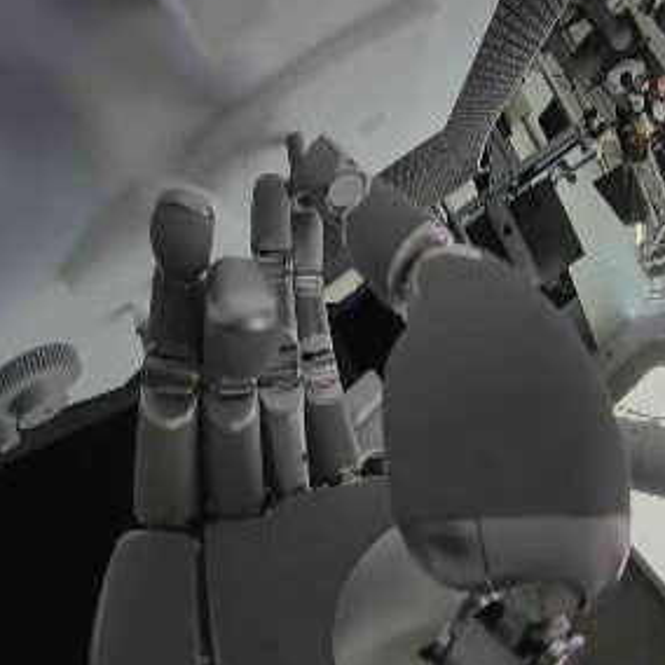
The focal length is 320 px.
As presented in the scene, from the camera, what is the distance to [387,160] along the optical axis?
0.774ft

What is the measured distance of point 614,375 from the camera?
7.741 feet

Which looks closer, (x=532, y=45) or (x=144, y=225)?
(x=144, y=225)

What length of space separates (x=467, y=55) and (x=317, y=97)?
4.35 inches

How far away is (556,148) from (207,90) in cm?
128.6

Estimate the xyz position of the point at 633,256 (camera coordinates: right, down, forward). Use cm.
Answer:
(324.0, -59.5, 235.9)

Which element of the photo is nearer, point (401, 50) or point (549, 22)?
point (401, 50)

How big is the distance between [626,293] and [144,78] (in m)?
4.109

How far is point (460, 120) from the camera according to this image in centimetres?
25.5

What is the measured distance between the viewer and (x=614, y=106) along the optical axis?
1590mm

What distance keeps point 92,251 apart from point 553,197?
4.587 feet

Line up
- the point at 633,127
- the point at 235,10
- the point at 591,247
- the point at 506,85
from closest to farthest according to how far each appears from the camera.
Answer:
the point at 235,10, the point at 506,85, the point at 633,127, the point at 591,247

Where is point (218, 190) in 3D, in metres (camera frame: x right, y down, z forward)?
(-0.054, -0.052, 0.135)

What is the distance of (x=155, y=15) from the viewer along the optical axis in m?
0.052

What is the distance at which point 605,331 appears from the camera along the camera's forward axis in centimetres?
273.1

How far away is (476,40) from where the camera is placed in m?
0.139

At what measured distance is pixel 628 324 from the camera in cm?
254.1

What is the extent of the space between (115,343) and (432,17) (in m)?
0.252

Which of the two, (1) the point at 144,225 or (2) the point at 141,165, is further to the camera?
(1) the point at 144,225

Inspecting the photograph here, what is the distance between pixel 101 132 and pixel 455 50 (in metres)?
0.173

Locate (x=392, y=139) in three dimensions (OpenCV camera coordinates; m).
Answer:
(0.042, -0.111, 0.204)

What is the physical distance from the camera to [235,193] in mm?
145

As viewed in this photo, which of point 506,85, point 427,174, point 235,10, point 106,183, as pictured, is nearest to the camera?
point 235,10
